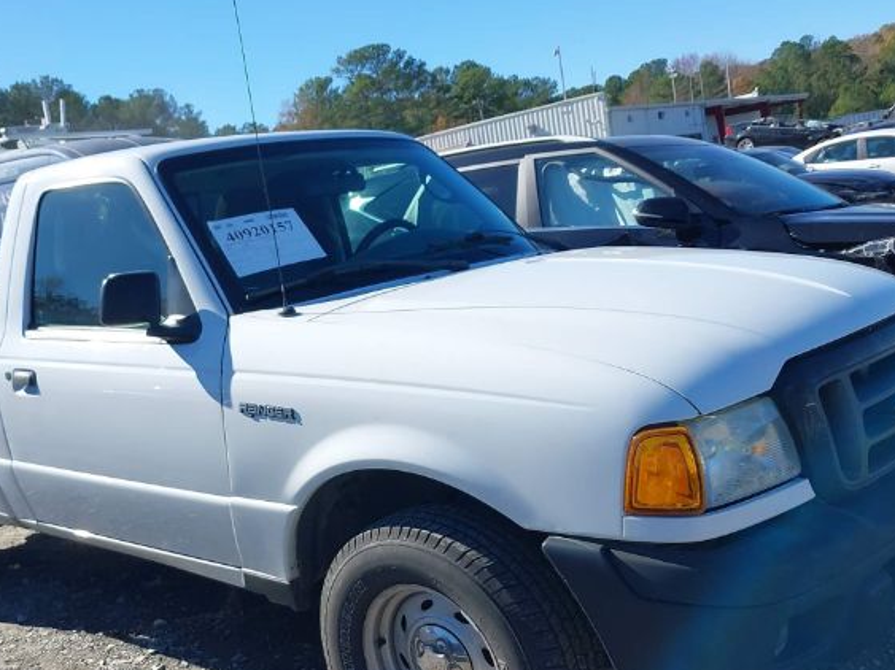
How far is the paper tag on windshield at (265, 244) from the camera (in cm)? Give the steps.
Edge pixels: (207, 222), (326, 257)
Actual size ≈ 41.3 cm
Size in pixels = √((326 - 207)² + (257 - 222)²) = 124 px
Focal length ≈ 1010 px
Distance = focal length × actual size / size in pixels = 1010 × 41.3 / 124 = 336.4 cm
